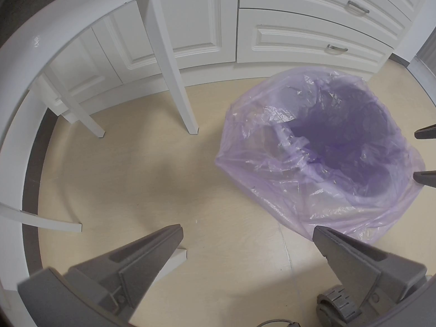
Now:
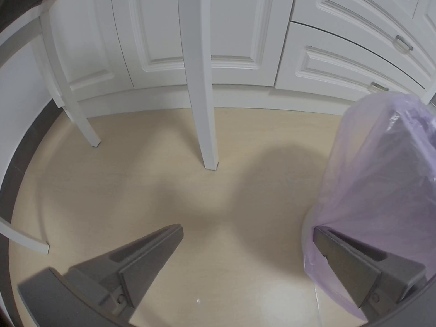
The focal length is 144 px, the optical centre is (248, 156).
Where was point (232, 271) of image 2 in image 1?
[215, 199]
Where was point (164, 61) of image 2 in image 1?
[143, 58]
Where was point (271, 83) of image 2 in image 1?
[233, 59]
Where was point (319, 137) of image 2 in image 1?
hidden
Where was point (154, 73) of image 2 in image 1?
[136, 69]
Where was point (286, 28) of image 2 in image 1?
[236, 14]
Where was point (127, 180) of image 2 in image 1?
[134, 155]
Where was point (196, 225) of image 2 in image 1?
[188, 173]
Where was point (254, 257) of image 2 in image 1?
[228, 188]
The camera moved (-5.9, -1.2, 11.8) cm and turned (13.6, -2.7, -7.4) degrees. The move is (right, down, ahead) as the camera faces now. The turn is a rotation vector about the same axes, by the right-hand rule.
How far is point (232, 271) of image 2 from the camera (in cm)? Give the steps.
In image 1: (215, 199)
Lens distortion: too large to triangulate
Estimated depth: about 19.5 cm
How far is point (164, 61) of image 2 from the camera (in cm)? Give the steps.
In image 1: (143, 58)
Lens distortion: too large to triangulate
Estimated depth: about 28.9 cm
